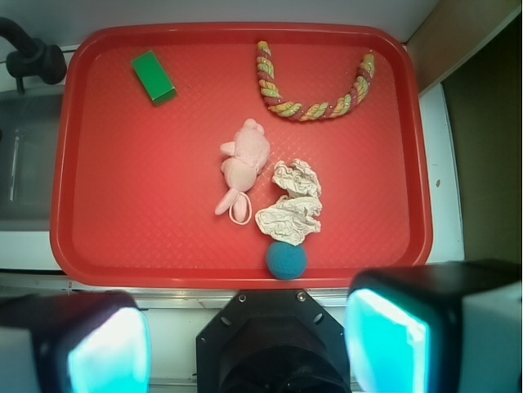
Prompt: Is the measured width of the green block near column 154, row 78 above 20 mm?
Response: Yes.

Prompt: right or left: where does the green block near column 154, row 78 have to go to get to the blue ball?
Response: right

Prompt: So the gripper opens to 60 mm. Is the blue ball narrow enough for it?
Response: Yes.

